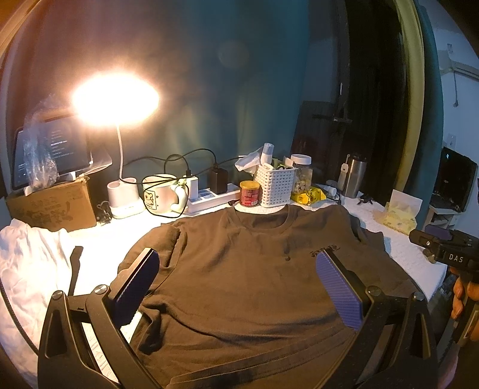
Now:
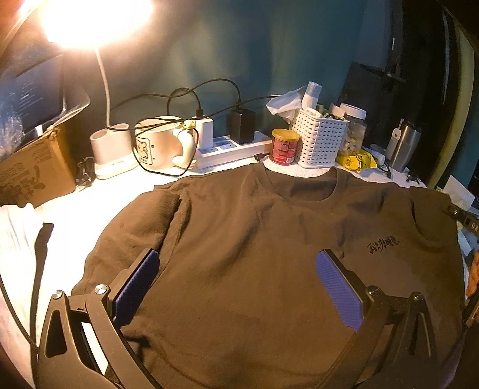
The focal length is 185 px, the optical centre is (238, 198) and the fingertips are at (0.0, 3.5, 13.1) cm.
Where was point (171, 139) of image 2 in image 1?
[169, 192]
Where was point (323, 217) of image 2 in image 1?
[273, 236]
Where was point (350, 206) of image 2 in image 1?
[295, 228]
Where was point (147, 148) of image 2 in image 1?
[153, 198]
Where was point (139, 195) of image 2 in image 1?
[153, 228]
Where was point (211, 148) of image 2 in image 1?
[197, 198]
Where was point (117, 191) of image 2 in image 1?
[132, 226]
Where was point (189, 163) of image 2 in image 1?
[183, 209]
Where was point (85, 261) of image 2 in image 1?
[119, 266]
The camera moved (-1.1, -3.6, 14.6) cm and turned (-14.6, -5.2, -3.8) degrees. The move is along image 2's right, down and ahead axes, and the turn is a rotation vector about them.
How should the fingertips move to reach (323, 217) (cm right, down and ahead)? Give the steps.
Match in image 1: (273, 236)
Lens distortion: too large to triangulate
Estimated depth ≈ 24.2 cm
Right of the camera ≈ 12.0 cm
Down from the camera ≈ 2.7 cm
From the fingertips = (right, down, depth) − fingertips = (12.0, 2.7, 24.2) − (0.0, 3.5, 13.1) = (12.0, -0.8, 11.1) cm
Would the fingertips close on that exact spot? no
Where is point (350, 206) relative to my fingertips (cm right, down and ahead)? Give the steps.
Match in image 1: (295, 228)
Lens distortion: too large to triangulate
Estimated depth ≈ 25.7 cm
Right of the camera ≈ 17.9 cm
Down from the camera ≈ 1.3 cm
From the fingertips = (right, down, depth) − fingertips = (17.9, 1.3, 25.7) − (0.0, 3.5, 13.1) = (17.9, -2.2, 12.6) cm
Would the fingertips close on that exact spot? no
